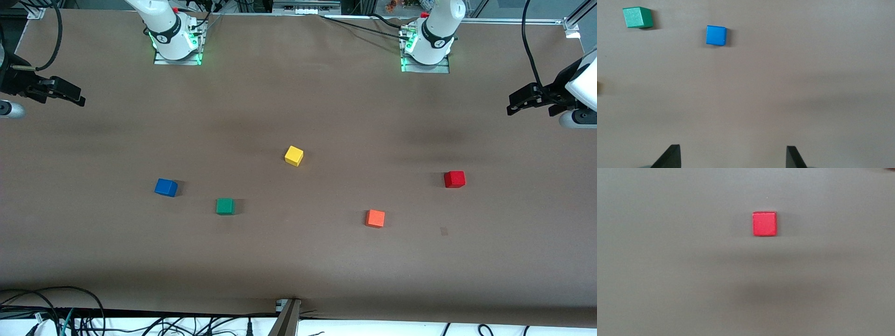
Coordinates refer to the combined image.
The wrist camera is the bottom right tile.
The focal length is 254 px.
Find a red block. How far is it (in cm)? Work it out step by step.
Position in the image: (764, 224)
Edges: (752, 224), (777, 224)
Size in the image = 777 - 752 = 25 px
Real size ~ 5.2 cm
Distance = focal length * real size / size in the image = 254 * 5.2 / 25 = 52.8 cm
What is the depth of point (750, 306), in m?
0.62
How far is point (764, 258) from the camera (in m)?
0.60
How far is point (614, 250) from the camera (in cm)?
59.3
